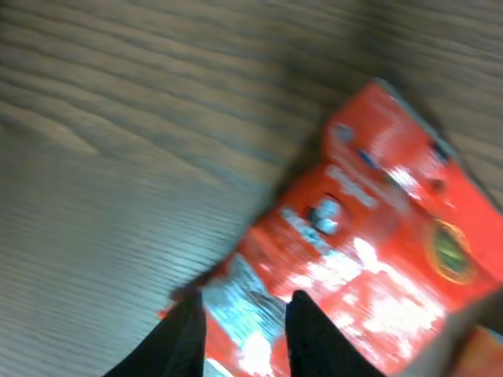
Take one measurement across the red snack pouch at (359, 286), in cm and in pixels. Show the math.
Real span ~ 10.1 cm
Edges: (277, 204), (422, 349)
Span in the image = sqrt((422 - 277)**2 + (349 - 204)**2) = 205 px
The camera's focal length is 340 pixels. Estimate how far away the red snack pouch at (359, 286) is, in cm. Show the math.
Depth = focal length * real span / span in the image = 340 * 10.1 / 205 = 16.8 cm
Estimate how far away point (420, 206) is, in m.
0.16
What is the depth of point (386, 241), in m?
0.16
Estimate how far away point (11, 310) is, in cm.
20.7
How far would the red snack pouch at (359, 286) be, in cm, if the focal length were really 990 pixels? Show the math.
Depth = focal length * real span / span in the image = 990 * 10.1 / 205 = 48.8 cm
